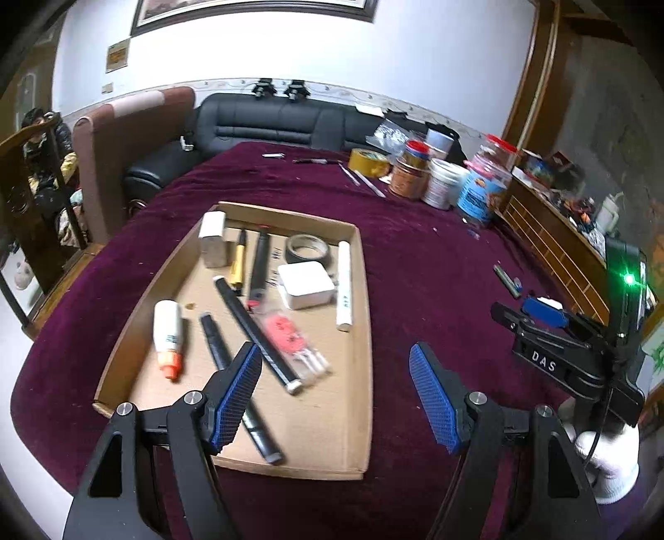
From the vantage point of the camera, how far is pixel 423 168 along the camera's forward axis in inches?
19.43

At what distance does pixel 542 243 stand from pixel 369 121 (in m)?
1.15

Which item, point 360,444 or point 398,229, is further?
point 398,229

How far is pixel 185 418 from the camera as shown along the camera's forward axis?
6.1 centimetres

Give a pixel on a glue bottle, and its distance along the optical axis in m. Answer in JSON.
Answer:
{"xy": [167, 339], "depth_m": 0.176}

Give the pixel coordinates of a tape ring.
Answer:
(308,248)

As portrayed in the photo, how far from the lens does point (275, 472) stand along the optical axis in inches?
4.66

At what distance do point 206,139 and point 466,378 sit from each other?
164.0 cm

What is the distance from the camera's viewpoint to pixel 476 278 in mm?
381

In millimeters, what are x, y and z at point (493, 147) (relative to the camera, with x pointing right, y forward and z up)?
(355, 427, 297)

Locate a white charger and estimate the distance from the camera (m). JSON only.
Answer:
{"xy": [306, 285], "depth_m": 0.255}

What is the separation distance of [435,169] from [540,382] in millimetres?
474

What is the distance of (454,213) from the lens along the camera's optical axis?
557 mm

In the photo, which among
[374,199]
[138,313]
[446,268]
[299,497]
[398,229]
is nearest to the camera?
[299,497]

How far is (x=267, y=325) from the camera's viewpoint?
226 mm

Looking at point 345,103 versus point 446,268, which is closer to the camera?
point 446,268

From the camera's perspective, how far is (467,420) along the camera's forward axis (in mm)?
65

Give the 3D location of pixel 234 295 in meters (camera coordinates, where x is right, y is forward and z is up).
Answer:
(-0.097, 0.237, -0.014)

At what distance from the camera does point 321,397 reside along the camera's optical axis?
19.7 centimetres

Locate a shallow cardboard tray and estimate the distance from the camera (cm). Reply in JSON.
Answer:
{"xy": [357, 416], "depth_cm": 17.5}

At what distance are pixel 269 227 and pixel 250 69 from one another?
5.297ft

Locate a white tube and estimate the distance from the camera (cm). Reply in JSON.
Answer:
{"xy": [343, 287], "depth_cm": 28.1}

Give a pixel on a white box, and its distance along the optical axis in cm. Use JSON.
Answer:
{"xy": [214, 244], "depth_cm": 25.6}
